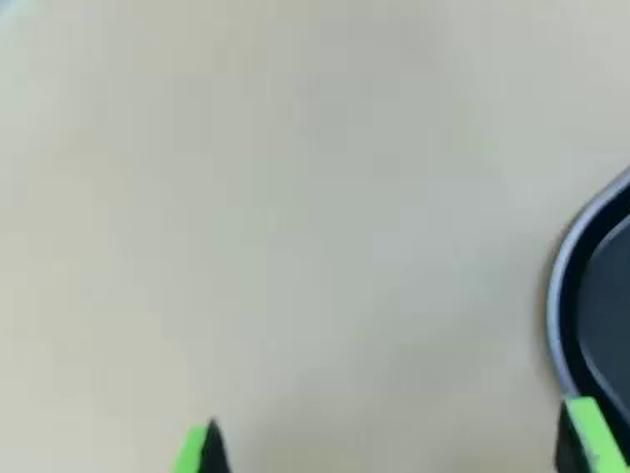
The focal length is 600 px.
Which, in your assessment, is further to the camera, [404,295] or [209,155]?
[209,155]

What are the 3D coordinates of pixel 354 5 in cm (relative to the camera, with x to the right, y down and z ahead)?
(1.7, -10.5, 26.5)

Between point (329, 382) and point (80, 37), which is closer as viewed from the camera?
point (329, 382)

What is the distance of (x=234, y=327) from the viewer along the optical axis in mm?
257

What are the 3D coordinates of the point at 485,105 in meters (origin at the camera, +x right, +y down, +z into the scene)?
(0.071, -0.055, 0.244)

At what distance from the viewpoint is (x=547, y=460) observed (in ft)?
0.716

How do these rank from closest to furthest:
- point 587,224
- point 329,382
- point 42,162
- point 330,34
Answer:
point 587,224, point 329,382, point 330,34, point 42,162

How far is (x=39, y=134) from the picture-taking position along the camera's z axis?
0.299 metres

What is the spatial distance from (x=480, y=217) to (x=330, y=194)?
0.063m

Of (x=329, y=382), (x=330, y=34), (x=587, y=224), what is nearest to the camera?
(x=587, y=224)

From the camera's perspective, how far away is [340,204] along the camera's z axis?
9.98 inches

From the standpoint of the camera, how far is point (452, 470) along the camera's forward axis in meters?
0.227

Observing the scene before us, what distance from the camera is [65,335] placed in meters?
0.277

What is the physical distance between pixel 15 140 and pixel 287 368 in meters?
0.193

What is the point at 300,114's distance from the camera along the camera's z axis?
26.3 cm

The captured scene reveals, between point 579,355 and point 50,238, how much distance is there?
0.814 feet

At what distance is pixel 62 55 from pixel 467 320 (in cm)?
24.7

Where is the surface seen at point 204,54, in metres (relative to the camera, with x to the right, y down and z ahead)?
(-0.054, -0.087, 0.280)

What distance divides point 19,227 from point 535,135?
254mm

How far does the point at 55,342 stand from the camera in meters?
0.278

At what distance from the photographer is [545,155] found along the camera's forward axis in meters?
0.235

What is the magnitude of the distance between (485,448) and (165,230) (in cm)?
16.7

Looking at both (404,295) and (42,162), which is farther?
(42,162)
